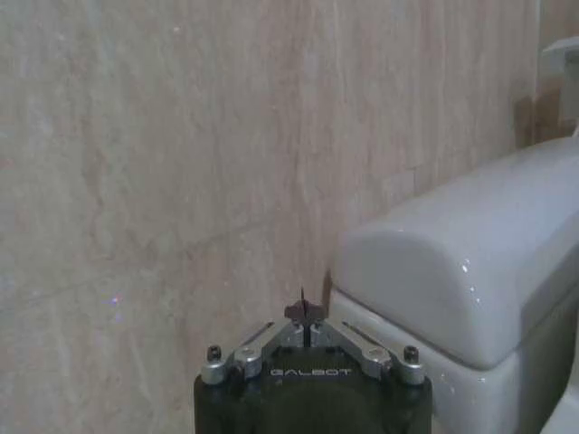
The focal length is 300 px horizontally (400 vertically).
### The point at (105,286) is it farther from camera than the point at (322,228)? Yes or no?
No

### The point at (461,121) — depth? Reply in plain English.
From the viewpoint of this photo, the point at (461,121) is 52.7 cm away.

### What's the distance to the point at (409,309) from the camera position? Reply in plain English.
The photo places the point at (409,309) at a depth of 24.6 cm.

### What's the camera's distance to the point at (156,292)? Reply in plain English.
From the viewpoint of this photo, the point at (156,292) is 24.7 cm away.

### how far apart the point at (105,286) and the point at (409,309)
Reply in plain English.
From the point at (105,286) to the point at (409,309) it is 24.3 cm.

